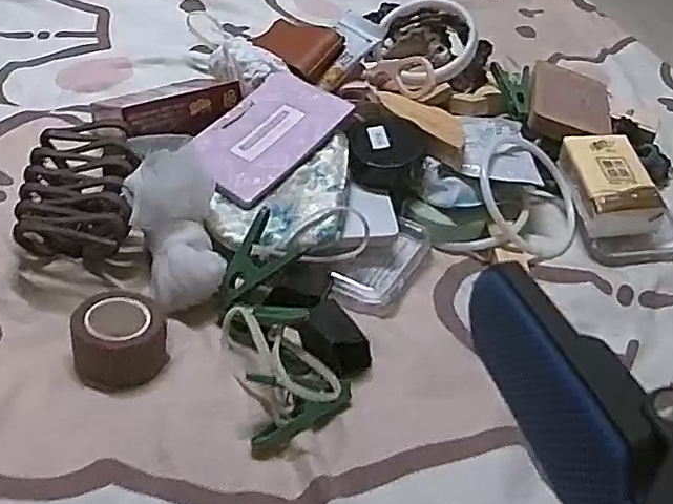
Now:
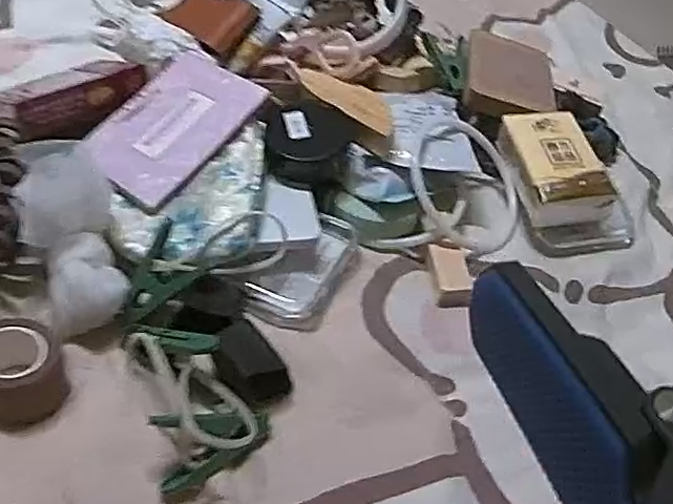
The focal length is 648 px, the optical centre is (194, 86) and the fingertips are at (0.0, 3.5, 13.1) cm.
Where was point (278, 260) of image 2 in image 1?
[361, 253]
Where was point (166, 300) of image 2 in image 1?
[257, 285]
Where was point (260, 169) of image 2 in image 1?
[346, 173]
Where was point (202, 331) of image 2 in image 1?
[294, 306]
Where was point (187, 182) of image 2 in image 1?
[280, 181]
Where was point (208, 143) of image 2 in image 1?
[299, 148]
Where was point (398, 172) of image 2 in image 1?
[468, 182]
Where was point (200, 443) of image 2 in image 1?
[292, 399]
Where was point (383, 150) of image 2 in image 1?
[455, 162]
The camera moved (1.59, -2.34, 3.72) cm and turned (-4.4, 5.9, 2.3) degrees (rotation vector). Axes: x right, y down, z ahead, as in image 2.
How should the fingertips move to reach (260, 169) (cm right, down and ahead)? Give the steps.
In image 1: (346, 173)
Lens distortion: small
With the camera's turn undone = (346, 173) rotated by (4.4, -5.9, -2.3) degrees = (278, 117)
Disparity in y = 117 - 169 = -52 px
Pixels from centre = 117 - 86 = 31 px
Depth = (focal length * move down - pixels from centre * move ahead) / disparity = (648 * (-2.34) - 31 * 3.72) / (-52) = (-1516.32 - 115.32) / (-52) = -1631.64 / (-52) = 31.4 cm
Right of the camera = (x - centre x) * depth / focal length = (260 - 194) * 31.4 / 648 = 3.2 cm
Down from the camera = (y - centre y) * depth / focal length = (169 - 86) * 31.4 / 648 = 4.0 cm
From the fingertips = (right, down, depth) - fingertips = (3.2, 4.0, 31.4) - (0.0, 3.5, 13.1) = (3.2, 0.5, 18.3) cm
Between the fingers? no
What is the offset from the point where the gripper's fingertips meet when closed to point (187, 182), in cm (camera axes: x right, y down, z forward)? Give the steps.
In image 1: (280, 181)
Lens distortion: small
With the camera's turn undone = (280, 181) rotated by (4.4, -5.9, -2.3) degrees = (215, 128)
Disparity in y = 128 - 182 = -54 px
Pixels from centre = 128 - 86 = 42 px
Depth = (focal length * move down - pixels from centre * move ahead) / disparity = (648 * (-2.34) - 42 * 3.72) / (-54) = (-1516.32 - 156.24) / (-54) = -1672.56 / (-54) = 31.0 cm
Right of the camera = (x - centre x) * depth / focal length = (187 - 194) * 31.0 / 648 = -0.3 cm
Down from the camera = (y - centre y) * depth / focal length = (182 - 86) * 31.0 / 648 = 4.6 cm
From the fingertips = (right, down, depth) - fingertips = (-0.3, 4.6, 31.0) - (0.0, 3.5, 13.1) = (-0.3, 1.1, 17.9) cm
Between the fingers? no
